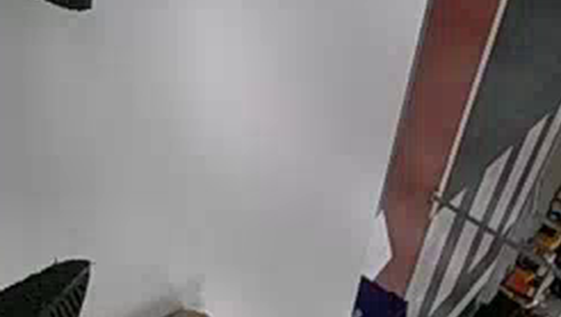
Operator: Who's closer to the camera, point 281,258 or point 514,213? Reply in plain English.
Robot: Point 281,258.
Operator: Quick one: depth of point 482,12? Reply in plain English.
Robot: About 2.80 m from the camera.
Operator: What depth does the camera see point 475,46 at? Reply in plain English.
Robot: Estimated at 2.97 m.
